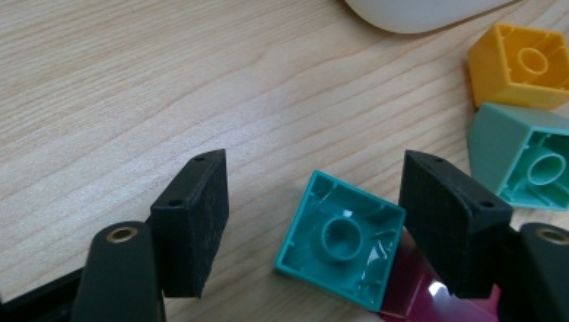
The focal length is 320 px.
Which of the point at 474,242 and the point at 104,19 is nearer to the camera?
the point at 474,242

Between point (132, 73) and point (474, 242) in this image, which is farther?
point (132, 73)

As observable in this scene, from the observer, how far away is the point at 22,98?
0.12 metres

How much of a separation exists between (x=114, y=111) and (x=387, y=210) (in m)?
0.11

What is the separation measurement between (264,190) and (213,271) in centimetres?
3.3

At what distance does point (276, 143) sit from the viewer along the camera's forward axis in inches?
4.96

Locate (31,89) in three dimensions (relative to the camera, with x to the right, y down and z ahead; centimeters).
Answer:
(-9.8, -2.8, 12.0)

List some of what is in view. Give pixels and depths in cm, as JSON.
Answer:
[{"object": "teal block", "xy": [339, 239], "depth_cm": 8.7}]

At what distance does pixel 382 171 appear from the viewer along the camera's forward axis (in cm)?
12.8

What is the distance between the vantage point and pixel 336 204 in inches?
3.57

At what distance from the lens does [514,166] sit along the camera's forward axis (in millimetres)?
113

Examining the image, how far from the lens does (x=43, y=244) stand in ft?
0.34

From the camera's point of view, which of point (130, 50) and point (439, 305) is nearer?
point (439, 305)

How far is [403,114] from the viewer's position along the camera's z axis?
13.9 cm

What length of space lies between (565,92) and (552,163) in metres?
0.03

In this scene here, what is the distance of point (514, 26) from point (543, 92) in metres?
0.03

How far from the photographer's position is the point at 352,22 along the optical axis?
0.15m

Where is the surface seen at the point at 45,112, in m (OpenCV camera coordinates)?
(-0.090, -0.018, 0.118)
